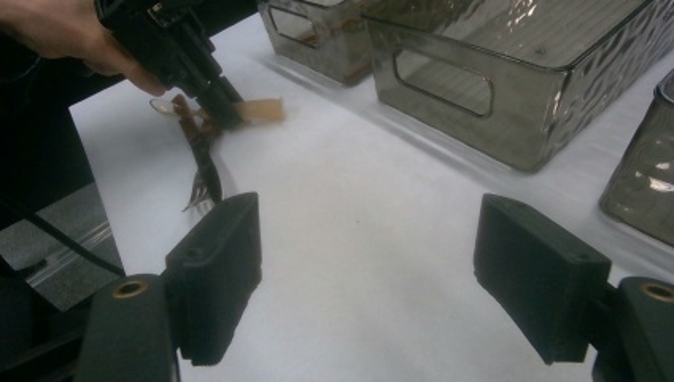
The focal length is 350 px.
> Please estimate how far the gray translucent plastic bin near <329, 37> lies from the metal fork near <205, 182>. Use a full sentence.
Going straight from the gray translucent plastic bin near <329, 37> to the metal fork near <205, 182> covers 16.4 cm.
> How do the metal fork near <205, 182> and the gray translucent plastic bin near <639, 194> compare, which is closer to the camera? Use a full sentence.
When the metal fork near <205, 182> and the gray translucent plastic bin near <639, 194> are compared by distance to the camera, the closer is the gray translucent plastic bin.
